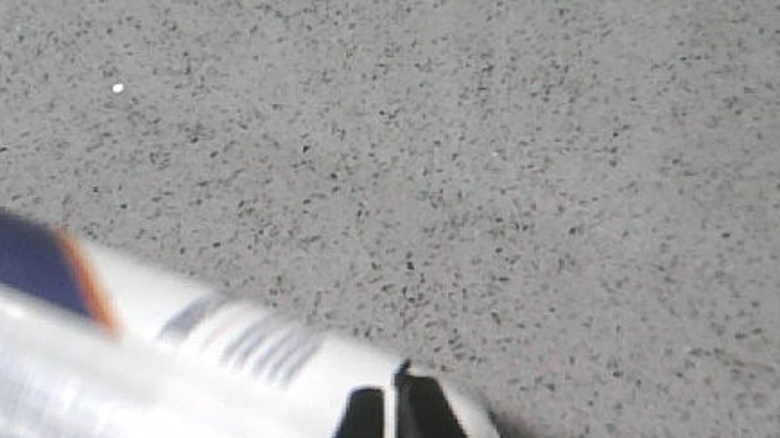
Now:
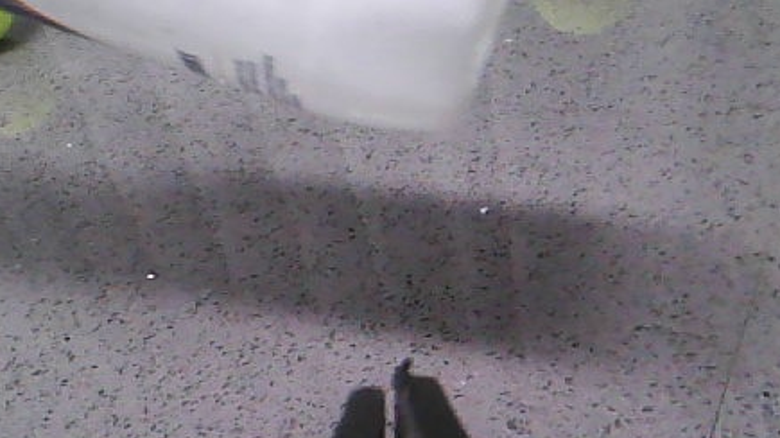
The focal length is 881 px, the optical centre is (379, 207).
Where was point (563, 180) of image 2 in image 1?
[600, 109]
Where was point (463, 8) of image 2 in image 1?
moved
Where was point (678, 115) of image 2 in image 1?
[749, 7]
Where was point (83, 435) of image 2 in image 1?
out of view
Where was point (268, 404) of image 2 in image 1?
out of view
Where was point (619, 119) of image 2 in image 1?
[672, 10]
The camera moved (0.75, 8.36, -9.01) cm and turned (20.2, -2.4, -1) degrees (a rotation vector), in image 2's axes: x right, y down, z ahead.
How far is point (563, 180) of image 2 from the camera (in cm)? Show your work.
In image 1: (600, 109)
Lens distortion: small
With the camera's turn undone = (600, 109) rotated by (-20.2, 2.4, 1) degrees = (645, 429)
Shift in y = 429 - 180 = 249 px
Pixels from centre = 429 - 207 = 222 px
Depth = (focal length * move down - pixels from centre * move ahead) / shift = (881 * 8.36 - 222 * (-9.01)) / 249 = (7365.16 - (-2000.22)) / 249 = 9365.38 / 249 = 37.6 cm
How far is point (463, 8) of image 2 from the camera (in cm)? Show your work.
In image 1: it moved, so can't triangulate
Estimated depth ~ 19.5 cm
